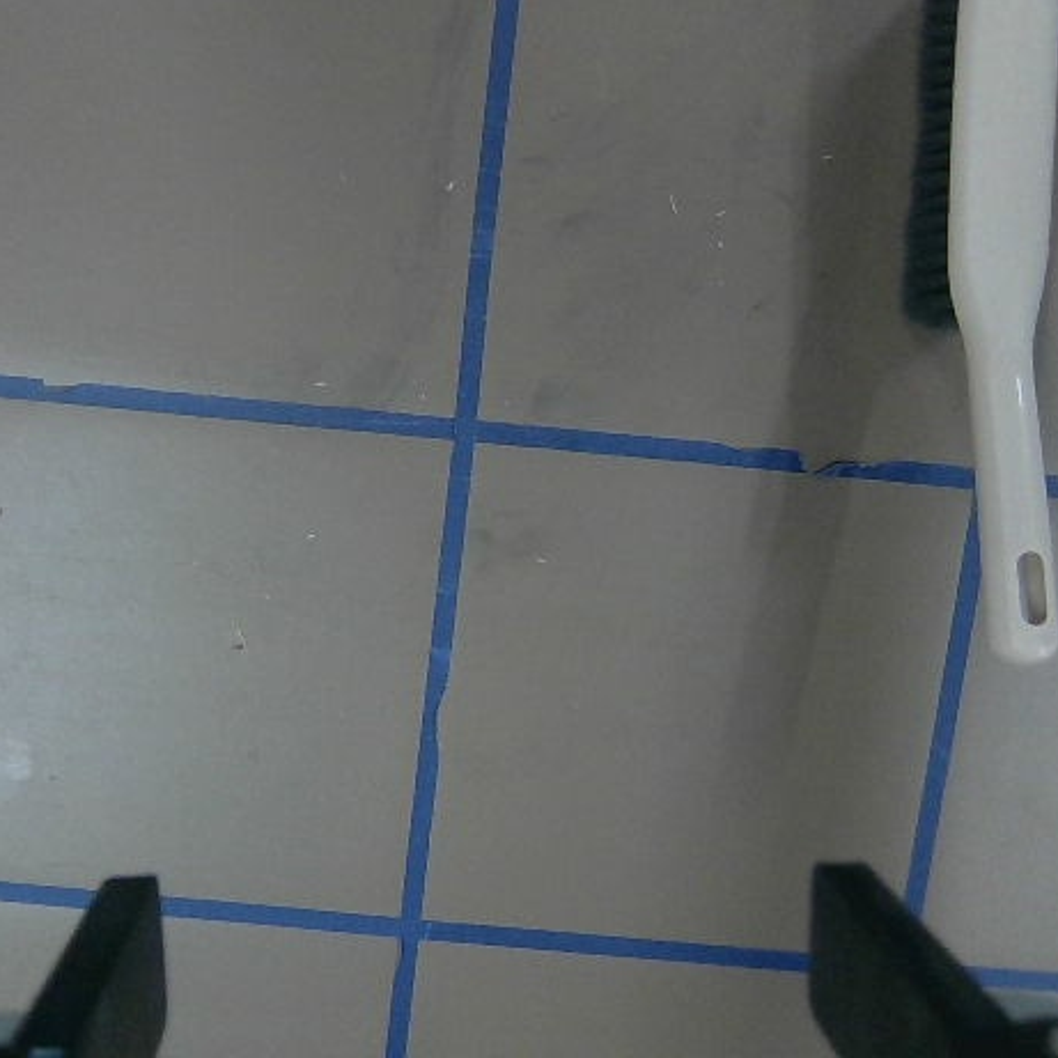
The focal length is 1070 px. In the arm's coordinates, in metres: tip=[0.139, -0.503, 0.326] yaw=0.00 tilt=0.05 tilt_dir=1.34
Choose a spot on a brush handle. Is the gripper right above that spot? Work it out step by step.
Brush handle: at (1020, 586)
Going straight down, the gripper lands at: (424, 596)
Offset right in the picture ≈ 0.224 m
Offset up in the picture ≈ 0.010 m
Picture right, in the arm's axes = (cos(yaw), sin(yaw)) = (cos(0.00), sin(0.00)) = (1.000, 0.000)
Picture up, in the arm's axes = (-sin(yaw), cos(yaw)) = (0.000, 1.000)
Move = offset right · picture right + offset up · picture up = 0.224 · (1.000, 0.000) + 0.010 · (0.000, 1.000) = (0.224, 0.010) m
Target = tip + move = (0.139, -0.503) + (0.224, 0.010) = (0.363, -0.493) m
Distance to move = √(0.224² + 0.010²) = 0.224 m
Lined up (within 0.02 m)? 0.224 ≥ 0.02, so no
